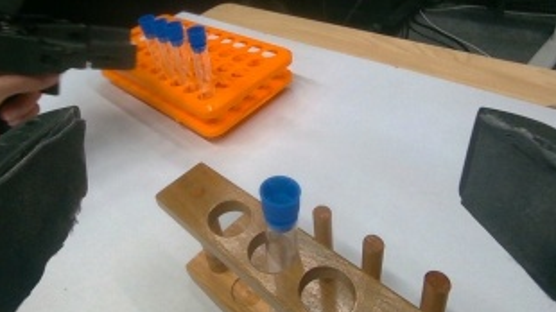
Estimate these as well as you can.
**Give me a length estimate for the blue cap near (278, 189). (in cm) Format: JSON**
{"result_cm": 2.1}

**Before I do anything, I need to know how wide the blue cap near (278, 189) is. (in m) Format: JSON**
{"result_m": 0.014}

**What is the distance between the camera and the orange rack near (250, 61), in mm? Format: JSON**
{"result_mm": 407}

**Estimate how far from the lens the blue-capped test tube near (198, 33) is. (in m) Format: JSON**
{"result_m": 0.326}

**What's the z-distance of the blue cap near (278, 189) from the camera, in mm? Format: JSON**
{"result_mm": 160}

